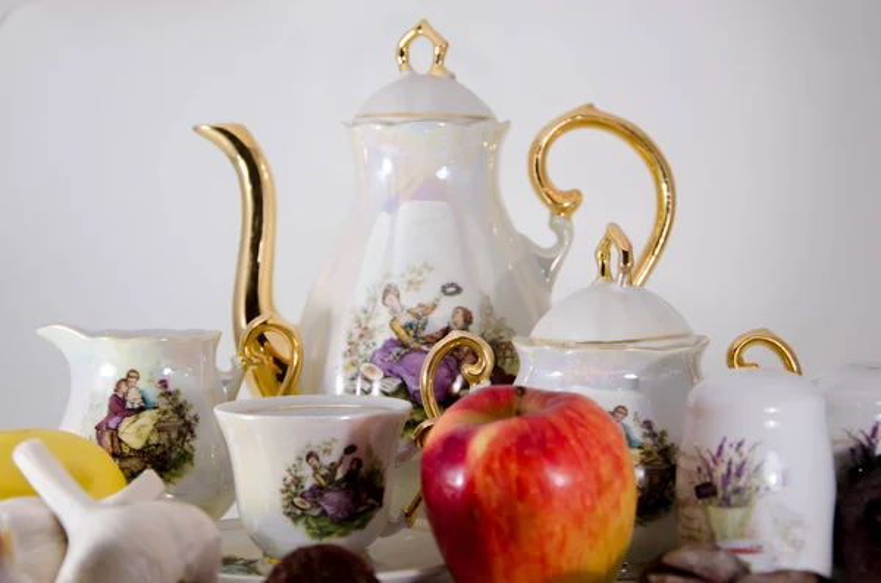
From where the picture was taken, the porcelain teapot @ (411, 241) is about 36 inches away.
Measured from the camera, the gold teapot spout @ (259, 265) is 38 inches away.
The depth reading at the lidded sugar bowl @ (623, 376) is 31 inches.
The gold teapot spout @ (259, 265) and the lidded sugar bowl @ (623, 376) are 9 inches apart.
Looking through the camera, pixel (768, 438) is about 30 inches away.
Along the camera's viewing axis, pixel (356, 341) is 35 inches out.
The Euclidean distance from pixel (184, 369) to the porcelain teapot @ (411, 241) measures 5 inches.
